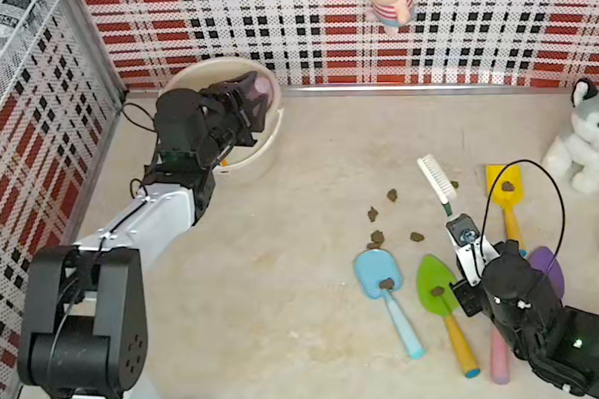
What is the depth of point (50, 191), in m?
1.023
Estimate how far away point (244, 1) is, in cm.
110.9
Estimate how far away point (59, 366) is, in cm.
47.0
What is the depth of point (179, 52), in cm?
120.8
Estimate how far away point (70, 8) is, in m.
1.053
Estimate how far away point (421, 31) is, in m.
1.184
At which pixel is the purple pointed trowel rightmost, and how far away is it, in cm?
(543, 259), 96.7 cm
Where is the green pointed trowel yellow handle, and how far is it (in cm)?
(435, 287), 93.5 cm
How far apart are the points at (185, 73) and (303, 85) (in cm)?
34.3
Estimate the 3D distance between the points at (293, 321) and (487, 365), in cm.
31.6
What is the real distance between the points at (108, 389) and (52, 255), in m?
0.128
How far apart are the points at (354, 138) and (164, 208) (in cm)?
58.7
